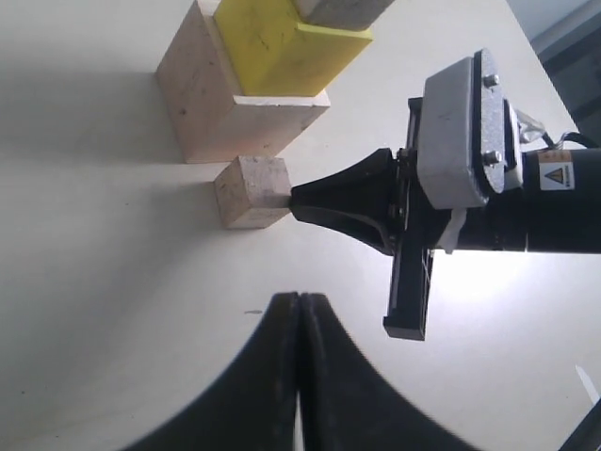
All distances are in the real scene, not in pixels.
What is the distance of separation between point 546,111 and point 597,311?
33.8 centimetres

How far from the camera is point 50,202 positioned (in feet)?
0.880

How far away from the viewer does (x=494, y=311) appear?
0.474 m

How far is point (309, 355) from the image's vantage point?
3.54 inches

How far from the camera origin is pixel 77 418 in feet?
0.787

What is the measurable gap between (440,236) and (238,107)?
138 mm

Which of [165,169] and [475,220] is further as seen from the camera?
[165,169]

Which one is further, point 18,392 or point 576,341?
point 576,341

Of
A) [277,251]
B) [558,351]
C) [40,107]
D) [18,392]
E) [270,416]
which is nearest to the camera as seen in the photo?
[270,416]

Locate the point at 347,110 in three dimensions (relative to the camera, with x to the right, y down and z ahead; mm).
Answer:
(47, -115, 460)

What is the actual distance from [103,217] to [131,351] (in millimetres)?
82

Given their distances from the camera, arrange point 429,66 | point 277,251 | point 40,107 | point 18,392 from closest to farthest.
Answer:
point 18,392 → point 40,107 → point 277,251 → point 429,66

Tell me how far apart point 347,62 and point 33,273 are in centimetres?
21.5

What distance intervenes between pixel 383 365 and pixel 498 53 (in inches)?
23.38

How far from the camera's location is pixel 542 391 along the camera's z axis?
469mm

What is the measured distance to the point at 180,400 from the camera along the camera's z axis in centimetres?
27.1

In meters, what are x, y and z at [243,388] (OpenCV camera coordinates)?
(-0.009, 0.026, 0.075)

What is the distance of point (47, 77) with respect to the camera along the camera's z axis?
11.57 inches

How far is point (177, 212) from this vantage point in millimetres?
312

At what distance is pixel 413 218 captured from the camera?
24.3cm

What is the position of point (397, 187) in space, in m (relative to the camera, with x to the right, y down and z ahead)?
(0.053, -0.021, 0.254)

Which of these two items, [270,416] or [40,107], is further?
[40,107]

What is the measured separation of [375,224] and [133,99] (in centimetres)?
19.3
